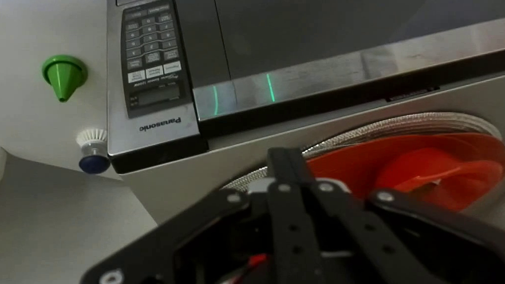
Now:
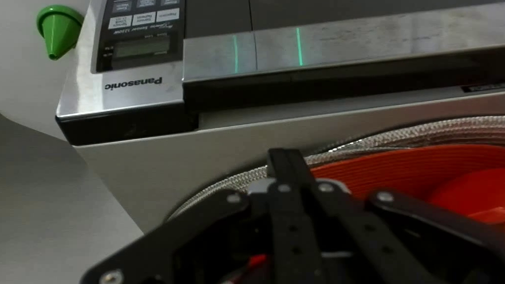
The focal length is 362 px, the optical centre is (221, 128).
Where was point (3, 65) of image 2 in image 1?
[12, 111]
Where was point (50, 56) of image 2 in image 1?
[60, 99]
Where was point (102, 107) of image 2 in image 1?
[142, 144]
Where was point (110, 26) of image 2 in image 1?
[130, 80]
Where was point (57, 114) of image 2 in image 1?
[109, 153]
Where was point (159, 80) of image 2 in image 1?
[178, 120]
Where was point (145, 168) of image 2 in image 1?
[171, 183]
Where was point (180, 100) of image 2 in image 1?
[197, 132]
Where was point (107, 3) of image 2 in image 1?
[122, 61]
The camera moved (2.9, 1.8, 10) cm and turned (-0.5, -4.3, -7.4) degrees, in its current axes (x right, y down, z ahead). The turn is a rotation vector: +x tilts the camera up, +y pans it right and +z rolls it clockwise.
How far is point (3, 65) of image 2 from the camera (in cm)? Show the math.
Match in image 1: (12, 111)
Lens distortion: small
Corrected for the turn = (12, 111) rotated by (0.5, 4.3, 7.4) degrees = (50, 84)
Shift in x = 50 - 3 = 47 px
Pixels from centre = 50 - 221 = -171 px
Depth = (focal length × move right - pixels from centre × move ahead) / shift = (362 × 2.9 - (-171) × 10) / 47 = (1049.8 - (-1710)) / 47 = 2759.8 / 47 = 58.7 cm
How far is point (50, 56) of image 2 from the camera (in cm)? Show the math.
Match in image 1: (60, 99)
Lens distortion: small
Corrected for the turn = (60, 99) rotated by (0.5, 4.3, 7.4) degrees = (96, 79)
Shift in x = 96 - 50 = 46 px
Pixels from centre = 96 - 221 = -125 px
Depth = (focal length × move right - pixels from centre × move ahead) / shift = (362 × 2.9 - (-125) × 10) / 46 = (1049.8 - (-1250)) / 46 = 2299.8 / 46 = 50.0 cm
